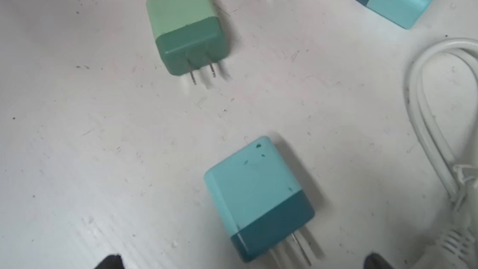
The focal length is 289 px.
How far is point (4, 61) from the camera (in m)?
0.203
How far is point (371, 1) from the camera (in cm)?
19.4
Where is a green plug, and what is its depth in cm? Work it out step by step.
Pixel: (188, 30)
Edges: (154, 40), (220, 16)
Apparent size = sqrt((220 - 154)**2 + (40 - 16)**2) = 70 px
Physical size ~ 4.1 cm
Depth = focal length * physical size / apparent size = 289 * 4.1 / 70 = 16.9 cm
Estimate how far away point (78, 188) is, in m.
0.170
